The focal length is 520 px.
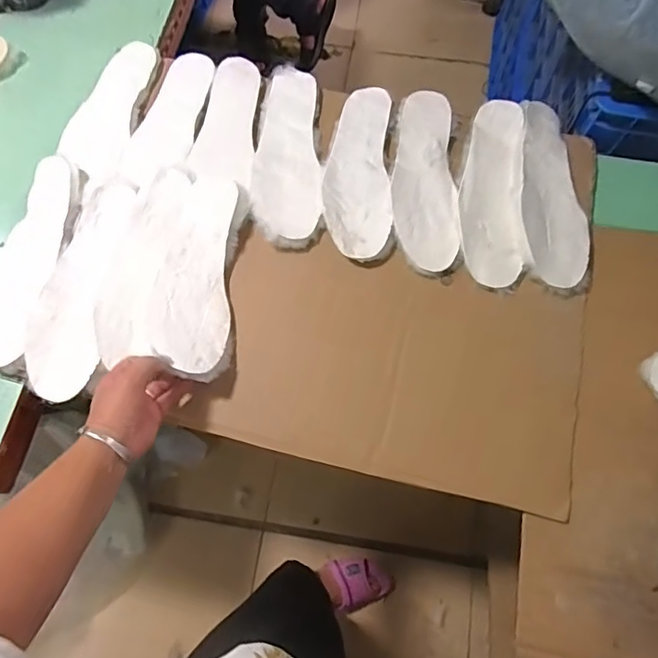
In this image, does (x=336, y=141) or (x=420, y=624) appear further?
(x=420, y=624)

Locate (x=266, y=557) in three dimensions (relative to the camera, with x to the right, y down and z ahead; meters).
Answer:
(-0.146, 0.531, 1.217)

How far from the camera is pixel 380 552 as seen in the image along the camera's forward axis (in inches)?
48.33

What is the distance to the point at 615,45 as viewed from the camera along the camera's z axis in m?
0.59

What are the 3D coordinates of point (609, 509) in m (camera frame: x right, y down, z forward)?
(0.295, 0.190, 0.550)

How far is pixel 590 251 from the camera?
2.092 ft

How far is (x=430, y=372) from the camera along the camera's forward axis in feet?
2.02

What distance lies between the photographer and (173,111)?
28.54 inches

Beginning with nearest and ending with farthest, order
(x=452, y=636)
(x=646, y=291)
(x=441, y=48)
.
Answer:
(x=646, y=291), (x=452, y=636), (x=441, y=48)

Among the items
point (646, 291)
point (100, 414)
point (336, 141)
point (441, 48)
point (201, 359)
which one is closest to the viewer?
point (100, 414)

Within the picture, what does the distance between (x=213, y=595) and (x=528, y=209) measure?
1.05m

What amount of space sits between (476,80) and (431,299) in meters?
1.34

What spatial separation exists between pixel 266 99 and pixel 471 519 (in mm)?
987

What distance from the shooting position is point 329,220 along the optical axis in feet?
2.15

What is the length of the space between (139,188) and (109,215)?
5.0 cm

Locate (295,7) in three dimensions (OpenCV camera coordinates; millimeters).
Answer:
(-99, -933, 1520)

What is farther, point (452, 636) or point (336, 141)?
point (452, 636)

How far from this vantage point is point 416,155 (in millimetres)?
695

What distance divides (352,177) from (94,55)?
0.47 m

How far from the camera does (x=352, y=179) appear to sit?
679mm

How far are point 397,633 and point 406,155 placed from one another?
1032 mm

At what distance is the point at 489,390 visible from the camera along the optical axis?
61.0 cm

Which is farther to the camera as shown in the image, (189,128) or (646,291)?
(189,128)
